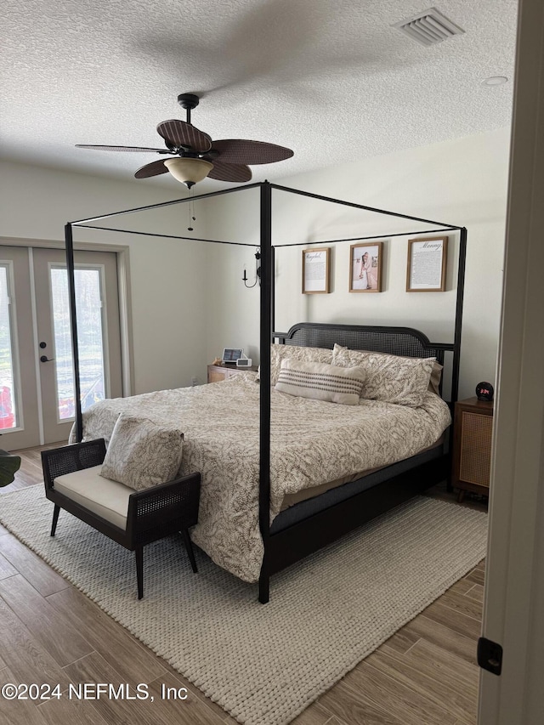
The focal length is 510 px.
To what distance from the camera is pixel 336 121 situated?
356 cm

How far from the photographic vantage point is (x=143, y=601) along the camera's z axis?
8.34 ft

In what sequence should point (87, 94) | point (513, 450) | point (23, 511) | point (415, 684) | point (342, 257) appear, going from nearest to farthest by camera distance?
point (513, 450), point (415, 684), point (87, 94), point (23, 511), point (342, 257)

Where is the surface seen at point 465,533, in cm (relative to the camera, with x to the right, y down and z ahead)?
(125, 111, 329)

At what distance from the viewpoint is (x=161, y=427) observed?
9.51 feet

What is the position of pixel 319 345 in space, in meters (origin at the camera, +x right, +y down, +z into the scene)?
(0.46, -0.17, 4.96)

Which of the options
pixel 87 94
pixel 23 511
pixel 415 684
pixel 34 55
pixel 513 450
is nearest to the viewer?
pixel 513 450

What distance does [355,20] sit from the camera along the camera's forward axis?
2.24 meters

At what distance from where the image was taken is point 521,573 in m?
0.76

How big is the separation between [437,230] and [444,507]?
84.0 inches

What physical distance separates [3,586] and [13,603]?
0.20 meters

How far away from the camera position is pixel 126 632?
232cm

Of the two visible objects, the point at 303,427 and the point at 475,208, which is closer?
the point at 303,427

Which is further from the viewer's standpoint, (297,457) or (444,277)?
(444,277)

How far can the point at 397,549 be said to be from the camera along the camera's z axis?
121 inches

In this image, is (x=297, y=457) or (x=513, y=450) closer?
(x=513, y=450)

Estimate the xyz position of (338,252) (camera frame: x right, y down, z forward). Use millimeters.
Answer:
(643, -1057, 4902)

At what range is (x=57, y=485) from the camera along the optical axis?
3.12 meters

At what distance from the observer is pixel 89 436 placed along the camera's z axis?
3684mm

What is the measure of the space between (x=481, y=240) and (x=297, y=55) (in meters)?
2.15

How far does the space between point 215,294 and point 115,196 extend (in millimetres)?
1589

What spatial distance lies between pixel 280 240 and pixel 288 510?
348 cm

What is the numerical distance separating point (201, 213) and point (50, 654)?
198 inches
